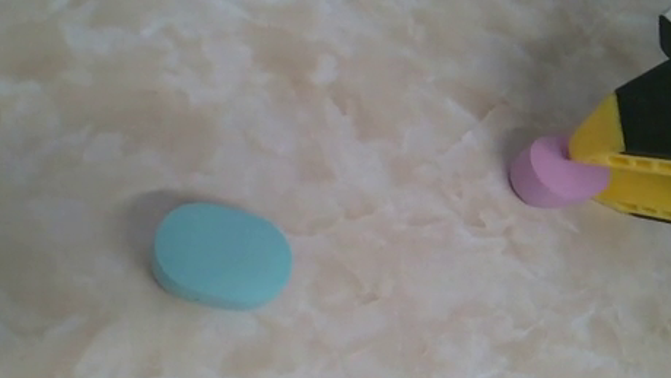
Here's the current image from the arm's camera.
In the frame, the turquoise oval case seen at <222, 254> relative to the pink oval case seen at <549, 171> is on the left.
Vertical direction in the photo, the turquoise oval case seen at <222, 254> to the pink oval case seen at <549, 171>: up.
